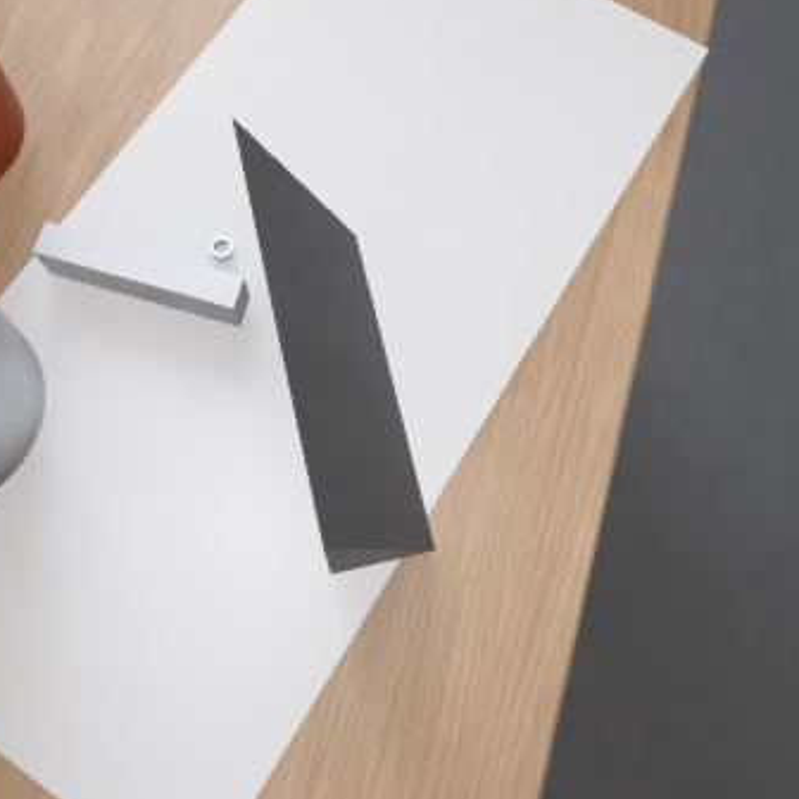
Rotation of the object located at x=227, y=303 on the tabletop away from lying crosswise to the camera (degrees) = 15
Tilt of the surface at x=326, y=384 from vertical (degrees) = 21
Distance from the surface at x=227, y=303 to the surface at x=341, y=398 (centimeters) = 8
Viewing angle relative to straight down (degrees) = 15
